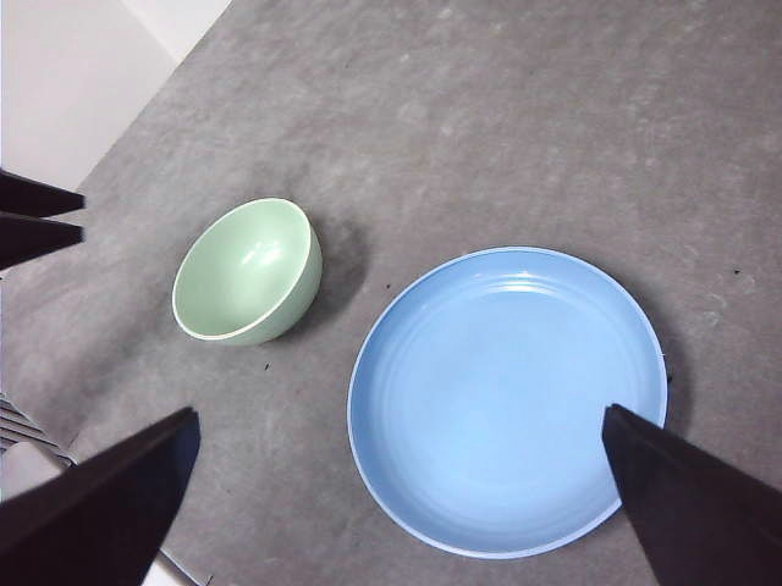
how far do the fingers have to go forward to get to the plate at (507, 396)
8 inches

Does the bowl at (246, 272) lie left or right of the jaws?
Left

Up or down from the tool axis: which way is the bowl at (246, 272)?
Down

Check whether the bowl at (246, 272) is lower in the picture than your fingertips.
No

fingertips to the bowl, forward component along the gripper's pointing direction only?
15 inches

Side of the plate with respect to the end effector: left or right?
Right

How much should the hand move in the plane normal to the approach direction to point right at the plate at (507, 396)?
Right: 3 inches / down: 5 inches

